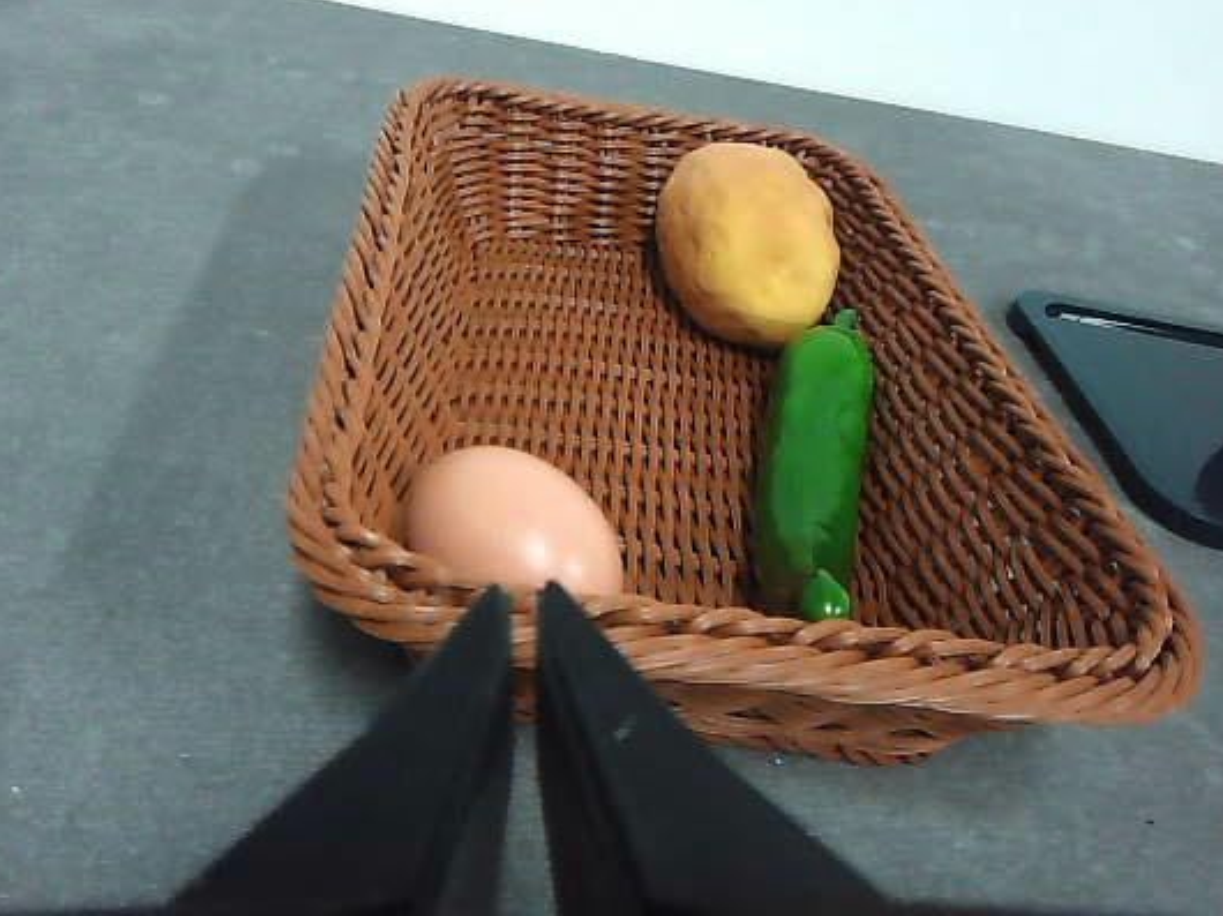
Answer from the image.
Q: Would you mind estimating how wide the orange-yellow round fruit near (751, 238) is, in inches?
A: roughly 2.6in
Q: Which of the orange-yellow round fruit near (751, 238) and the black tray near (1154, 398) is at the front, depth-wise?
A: the orange-yellow round fruit
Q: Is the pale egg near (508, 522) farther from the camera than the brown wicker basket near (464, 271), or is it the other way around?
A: the brown wicker basket
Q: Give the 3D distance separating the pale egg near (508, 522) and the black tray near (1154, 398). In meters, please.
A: roughly 0.329m
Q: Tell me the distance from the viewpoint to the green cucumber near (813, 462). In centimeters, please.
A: roughly 29.9cm
